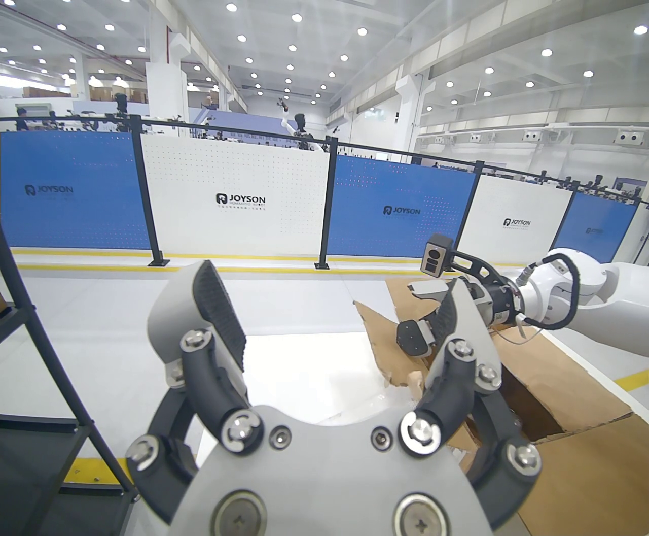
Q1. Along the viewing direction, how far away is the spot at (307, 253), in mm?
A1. 2486 mm.

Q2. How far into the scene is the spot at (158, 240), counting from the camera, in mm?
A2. 2112 mm.

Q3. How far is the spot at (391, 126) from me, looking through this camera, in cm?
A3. 1029.5 cm.

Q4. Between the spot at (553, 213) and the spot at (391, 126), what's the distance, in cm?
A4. 939.6 cm.

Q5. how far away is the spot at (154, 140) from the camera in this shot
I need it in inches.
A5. 69.3 in.

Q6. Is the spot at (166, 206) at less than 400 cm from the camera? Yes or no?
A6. Yes.

